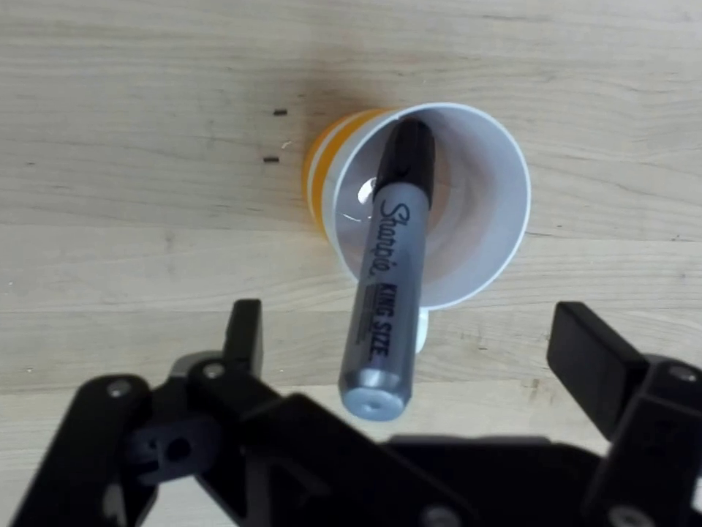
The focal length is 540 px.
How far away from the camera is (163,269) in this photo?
25.0 cm

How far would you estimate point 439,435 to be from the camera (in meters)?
0.316

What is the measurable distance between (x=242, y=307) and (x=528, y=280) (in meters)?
0.201

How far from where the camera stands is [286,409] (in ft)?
0.309

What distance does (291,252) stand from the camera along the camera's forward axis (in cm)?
26.4

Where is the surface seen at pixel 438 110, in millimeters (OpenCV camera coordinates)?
(30, -53, 190)

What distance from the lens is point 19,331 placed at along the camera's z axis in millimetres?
240

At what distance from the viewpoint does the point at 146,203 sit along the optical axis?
240 mm

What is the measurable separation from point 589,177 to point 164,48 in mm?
221

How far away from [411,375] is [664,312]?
24.5cm

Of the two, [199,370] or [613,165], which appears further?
[613,165]

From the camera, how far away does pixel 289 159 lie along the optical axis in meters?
0.251

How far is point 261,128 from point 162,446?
16.8cm

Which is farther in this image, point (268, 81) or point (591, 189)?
point (591, 189)

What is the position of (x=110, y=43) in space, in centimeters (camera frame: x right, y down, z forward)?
(-10.2, -9.3, 21.9)

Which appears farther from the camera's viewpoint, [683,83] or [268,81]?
[683,83]

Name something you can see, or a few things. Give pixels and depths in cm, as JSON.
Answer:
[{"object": "marker", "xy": [384, 271], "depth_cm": 17.0}]

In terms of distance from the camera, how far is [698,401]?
113 mm
